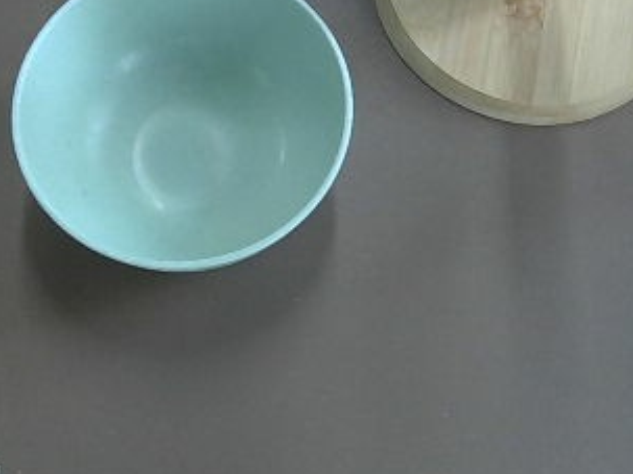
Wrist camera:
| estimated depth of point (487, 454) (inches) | 16 |
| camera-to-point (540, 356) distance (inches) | 16 |
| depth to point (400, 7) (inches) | 17 |
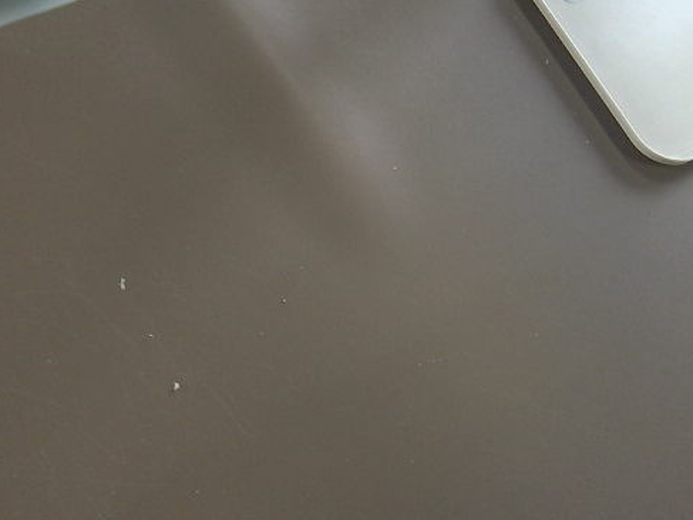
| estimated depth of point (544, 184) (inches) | 17 |
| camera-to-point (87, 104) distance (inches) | 16 |
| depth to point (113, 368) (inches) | 15 |
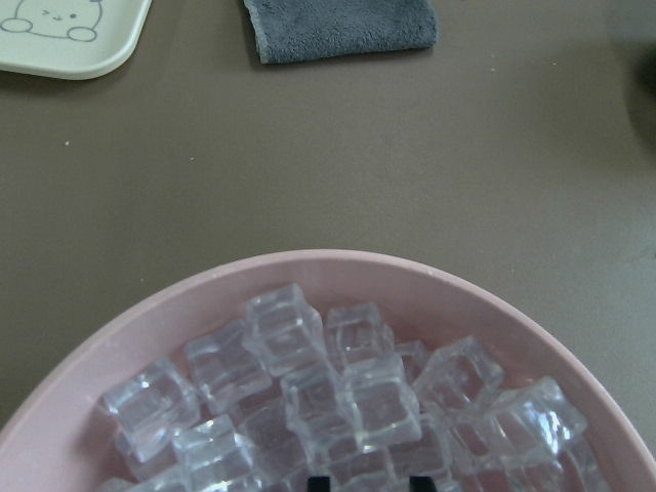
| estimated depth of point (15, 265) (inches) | 10 |
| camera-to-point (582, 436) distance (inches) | 6 |
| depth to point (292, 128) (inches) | 11 |
